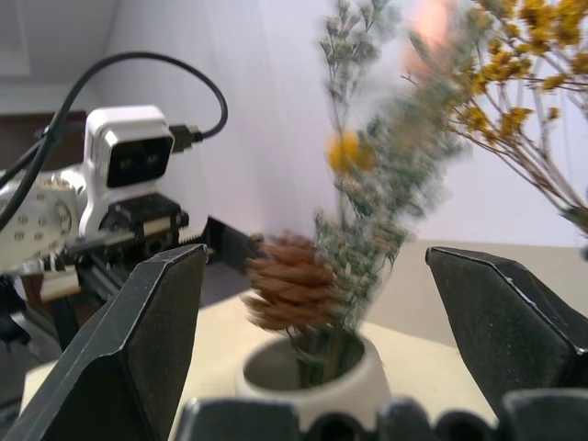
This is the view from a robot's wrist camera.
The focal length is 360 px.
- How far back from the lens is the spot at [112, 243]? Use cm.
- 23.0 cm.
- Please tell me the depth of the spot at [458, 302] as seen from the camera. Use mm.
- 89 mm.
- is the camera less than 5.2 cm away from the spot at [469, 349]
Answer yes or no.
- No.
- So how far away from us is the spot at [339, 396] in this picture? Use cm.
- 16.3 cm.
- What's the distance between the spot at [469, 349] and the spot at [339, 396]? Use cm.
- 9.6 cm.
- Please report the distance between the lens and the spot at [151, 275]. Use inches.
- 2.9 in.
